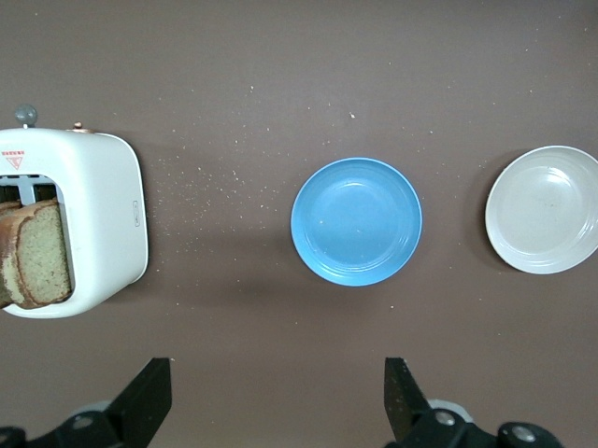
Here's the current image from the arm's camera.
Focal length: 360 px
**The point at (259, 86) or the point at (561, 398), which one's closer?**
the point at (259, 86)

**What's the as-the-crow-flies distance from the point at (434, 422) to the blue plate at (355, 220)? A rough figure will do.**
approx. 47 centimetres

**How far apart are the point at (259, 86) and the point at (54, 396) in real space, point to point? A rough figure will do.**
approx. 63 centimetres

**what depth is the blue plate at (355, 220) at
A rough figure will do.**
approx. 56 centimetres

